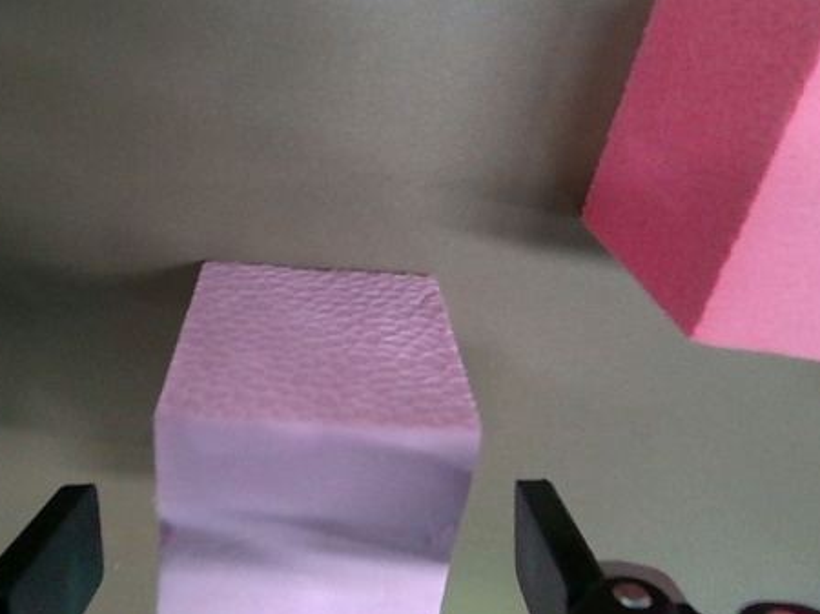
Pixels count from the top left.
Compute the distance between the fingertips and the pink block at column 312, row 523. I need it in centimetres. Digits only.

3.8

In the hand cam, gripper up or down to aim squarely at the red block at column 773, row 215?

up

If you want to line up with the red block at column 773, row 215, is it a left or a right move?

right

